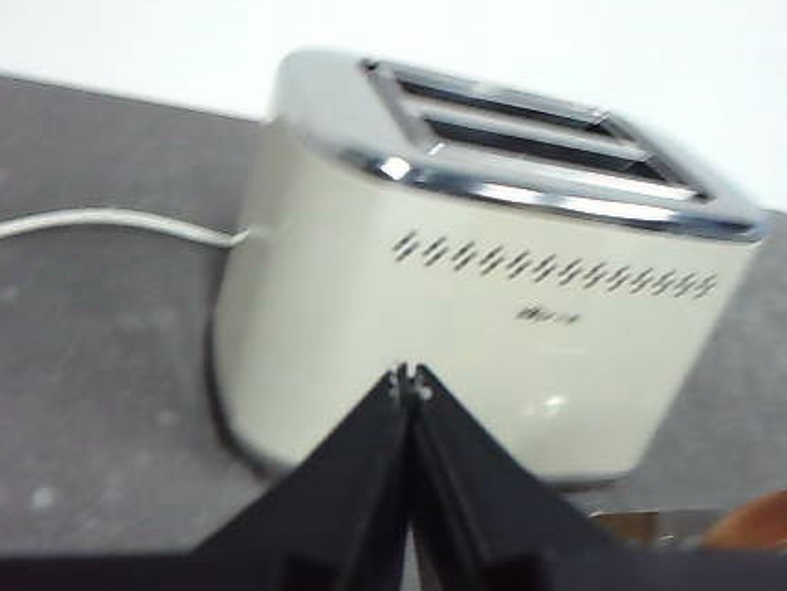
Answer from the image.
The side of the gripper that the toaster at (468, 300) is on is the right.
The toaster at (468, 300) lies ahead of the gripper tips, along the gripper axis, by 216mm.
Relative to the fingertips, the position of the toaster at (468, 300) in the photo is higher.
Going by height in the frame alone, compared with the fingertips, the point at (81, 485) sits lower.
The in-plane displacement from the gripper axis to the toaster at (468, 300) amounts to 27mm right and 87mm down.
